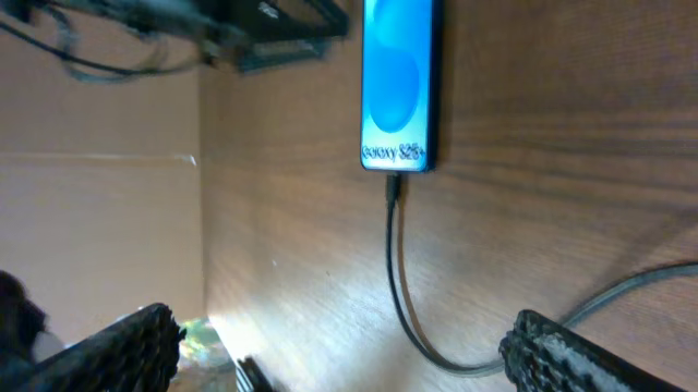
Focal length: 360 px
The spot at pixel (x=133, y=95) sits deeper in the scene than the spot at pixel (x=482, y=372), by 0.554 meters.
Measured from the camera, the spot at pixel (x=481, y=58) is 0.194 meters away.
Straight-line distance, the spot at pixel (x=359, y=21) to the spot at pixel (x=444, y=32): 0.098 meters.
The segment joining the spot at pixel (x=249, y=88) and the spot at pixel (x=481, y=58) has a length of 0.408 meters.
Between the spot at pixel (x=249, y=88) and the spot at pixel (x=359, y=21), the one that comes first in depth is the spot at pixel (x=359, y=21).
